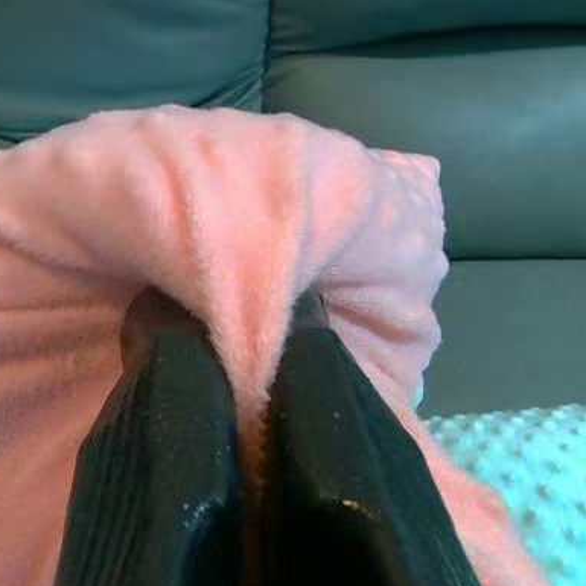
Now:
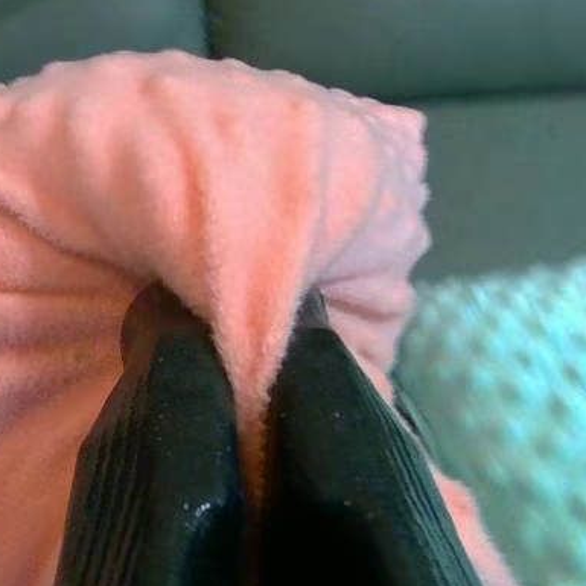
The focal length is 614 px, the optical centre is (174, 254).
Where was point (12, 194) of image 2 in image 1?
moved
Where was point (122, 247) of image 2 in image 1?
moved
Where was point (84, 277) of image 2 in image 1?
moved
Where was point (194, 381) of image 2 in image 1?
on the gripper
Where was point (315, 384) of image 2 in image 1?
on the gripper
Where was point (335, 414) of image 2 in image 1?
on the gripper
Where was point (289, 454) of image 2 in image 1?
on the gripper
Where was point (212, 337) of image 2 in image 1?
on the gripper
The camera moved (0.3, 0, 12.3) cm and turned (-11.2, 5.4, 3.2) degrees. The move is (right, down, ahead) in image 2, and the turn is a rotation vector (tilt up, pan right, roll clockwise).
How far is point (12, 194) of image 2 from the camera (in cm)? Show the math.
Same point in image 1: it moved, so can't triangulate
Depth by eye ≈ 10.6 cm
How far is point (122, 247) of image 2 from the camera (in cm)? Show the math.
Same point in image 1: it moved, so can't triangulate
Depth by eye ≈ 9.3 cm
